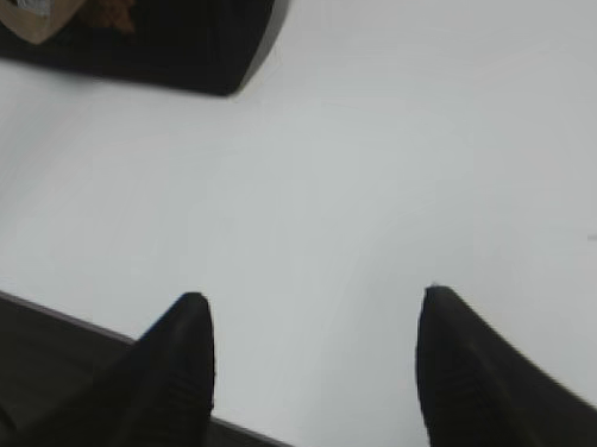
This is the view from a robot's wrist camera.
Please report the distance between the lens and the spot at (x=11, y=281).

Approximately 36.3 cm

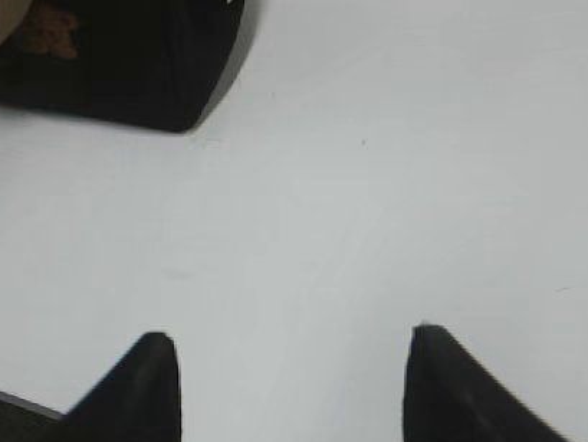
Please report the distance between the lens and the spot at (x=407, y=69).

Approximately 46.9 cm

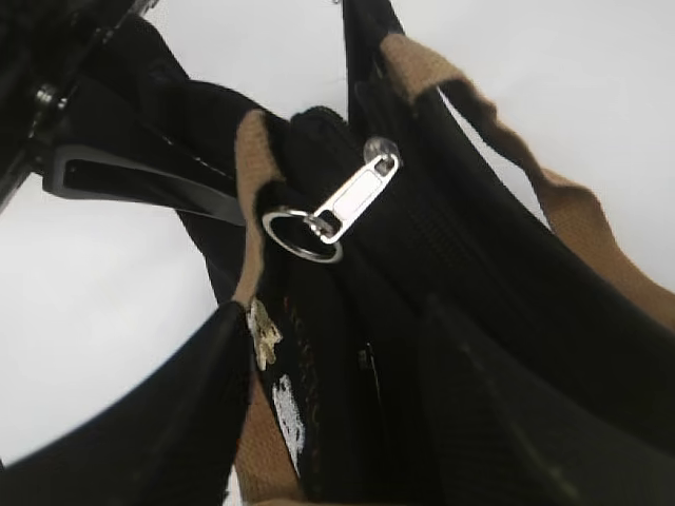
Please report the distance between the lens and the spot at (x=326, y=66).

Approximately 37.0 cm

